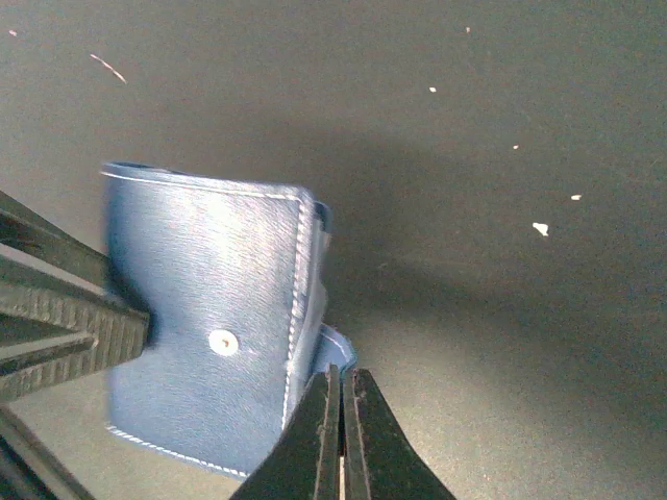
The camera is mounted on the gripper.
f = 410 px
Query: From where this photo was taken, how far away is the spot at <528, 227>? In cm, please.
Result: About 16.7 centimeters.
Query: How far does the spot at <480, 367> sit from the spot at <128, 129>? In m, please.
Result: About 0.239 meters.
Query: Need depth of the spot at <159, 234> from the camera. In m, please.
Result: About 0.133 meters.
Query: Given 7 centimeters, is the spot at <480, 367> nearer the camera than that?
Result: No.
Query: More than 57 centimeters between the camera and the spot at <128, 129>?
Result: No.
